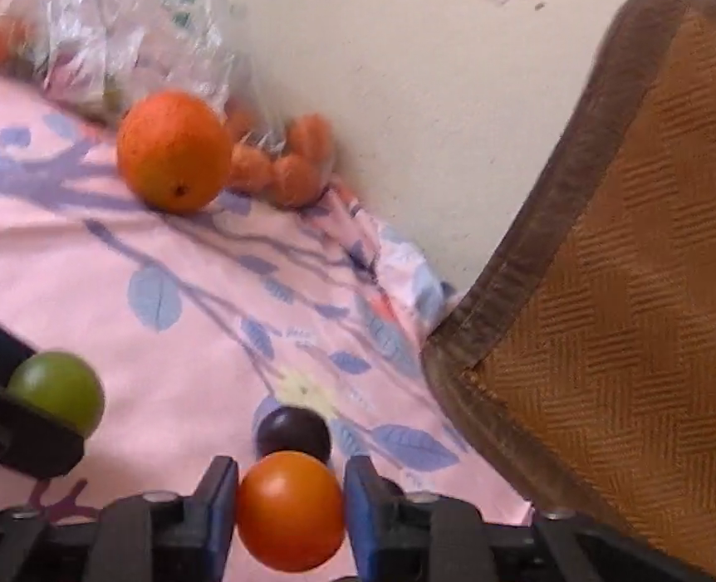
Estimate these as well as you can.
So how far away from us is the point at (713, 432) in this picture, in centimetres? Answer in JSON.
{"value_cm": 33.0}
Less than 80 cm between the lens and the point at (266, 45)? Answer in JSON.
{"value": true}
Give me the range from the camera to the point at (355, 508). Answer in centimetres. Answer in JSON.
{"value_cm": 11.6}
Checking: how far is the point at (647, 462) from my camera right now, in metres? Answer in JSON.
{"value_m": 0.352}
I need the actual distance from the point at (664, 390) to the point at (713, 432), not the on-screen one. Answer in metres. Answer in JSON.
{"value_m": 0.042}
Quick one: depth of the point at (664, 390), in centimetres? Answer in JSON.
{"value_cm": 34.7}
